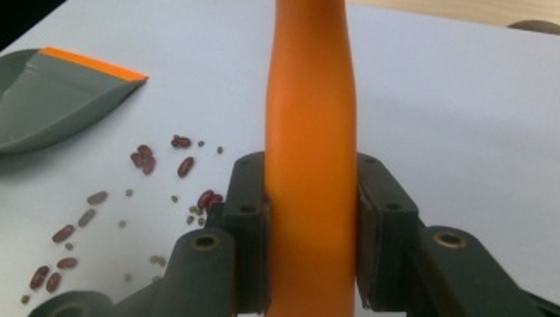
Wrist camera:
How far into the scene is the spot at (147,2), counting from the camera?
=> I'd say 17.6 in.
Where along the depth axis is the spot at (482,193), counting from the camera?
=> About 8.7 in from the camera.
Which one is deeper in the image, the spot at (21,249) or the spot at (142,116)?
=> I'd go with the spot at (142,116).
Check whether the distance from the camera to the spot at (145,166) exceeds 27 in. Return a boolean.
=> False
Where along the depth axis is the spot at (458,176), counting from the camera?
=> Around 9.0 in.
